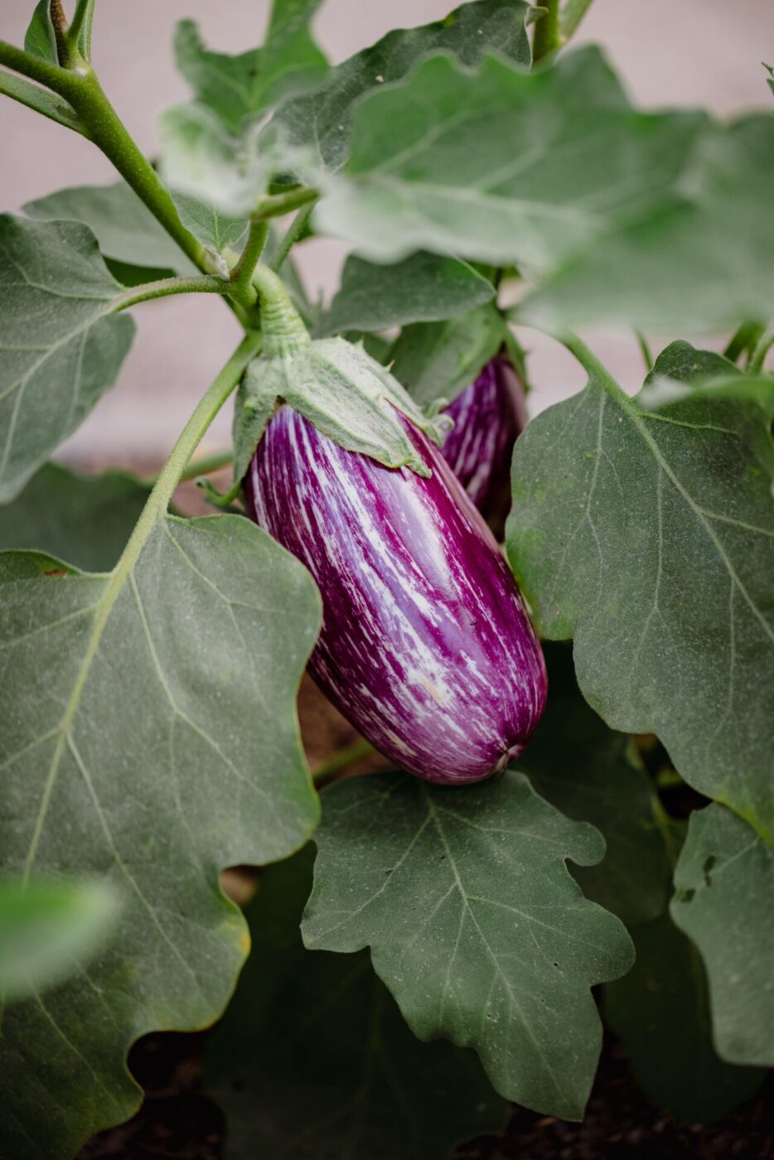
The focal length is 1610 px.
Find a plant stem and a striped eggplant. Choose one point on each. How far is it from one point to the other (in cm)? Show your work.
Plant stem: at (168, 290), depth ≈ 53.1 cm
Striped eggplant: at (404, 600), depth ≈ 51.1 cm
Offset across the image ≈ 12.8 cm
Depth offset = 53.1 − 51.1 = 2.0 cm
Straight-line distance = √(offset across the image² + depth offset²) = √(12.8² + 2.0²) = 13.0 cm
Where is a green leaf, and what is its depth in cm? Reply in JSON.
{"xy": [498, 162], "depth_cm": 39.3}
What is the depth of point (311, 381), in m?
0.530
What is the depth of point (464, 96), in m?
0.400
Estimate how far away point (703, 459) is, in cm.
52.1
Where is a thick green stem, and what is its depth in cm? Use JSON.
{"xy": [131, 164], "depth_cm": 52.6}
